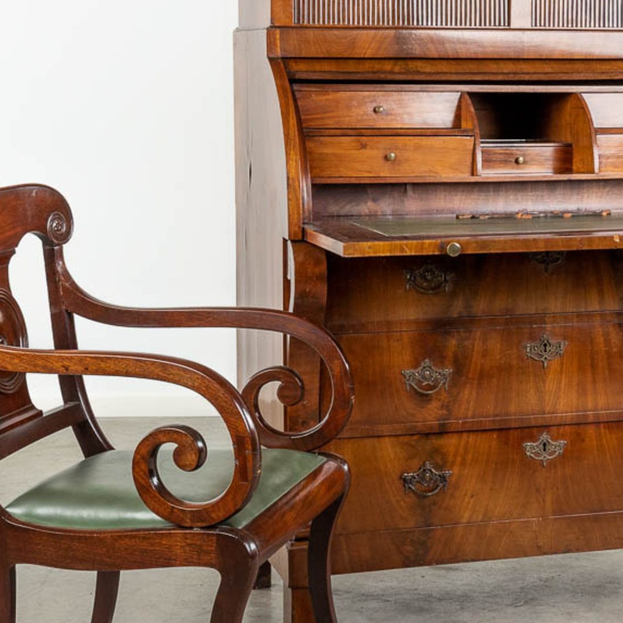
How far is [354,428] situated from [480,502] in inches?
14.1

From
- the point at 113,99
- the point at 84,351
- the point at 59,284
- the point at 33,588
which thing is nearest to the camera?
the point at 84,351

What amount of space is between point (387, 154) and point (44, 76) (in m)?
2.54

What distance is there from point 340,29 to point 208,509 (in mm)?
1254

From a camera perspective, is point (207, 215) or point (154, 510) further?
point (207, 215)

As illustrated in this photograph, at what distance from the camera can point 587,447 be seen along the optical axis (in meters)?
3.24

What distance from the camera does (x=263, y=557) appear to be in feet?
7.75

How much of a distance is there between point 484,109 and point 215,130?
6.67 feet

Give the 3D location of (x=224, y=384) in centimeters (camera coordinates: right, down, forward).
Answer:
(-14, 12, 229)

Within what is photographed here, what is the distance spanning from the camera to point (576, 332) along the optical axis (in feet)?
10.4

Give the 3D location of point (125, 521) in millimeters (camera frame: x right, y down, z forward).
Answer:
(-315, 357, 2401)

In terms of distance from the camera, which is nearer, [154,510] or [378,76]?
[154,510]

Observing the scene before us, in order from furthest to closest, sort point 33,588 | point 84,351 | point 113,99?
point 113,99, point 33,588, point 84,351

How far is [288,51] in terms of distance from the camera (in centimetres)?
307

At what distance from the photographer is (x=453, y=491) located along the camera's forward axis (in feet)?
10.4

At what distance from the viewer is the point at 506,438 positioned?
10.5 ft

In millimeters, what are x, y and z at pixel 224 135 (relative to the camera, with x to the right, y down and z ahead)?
(-327, -665, 5341)

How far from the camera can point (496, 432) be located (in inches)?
125

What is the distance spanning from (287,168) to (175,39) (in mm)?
2518

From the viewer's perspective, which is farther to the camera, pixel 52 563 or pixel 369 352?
pixel 369 352

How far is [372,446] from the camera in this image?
122 inches

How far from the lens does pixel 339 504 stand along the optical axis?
2.75 metres

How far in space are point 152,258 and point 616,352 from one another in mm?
2572
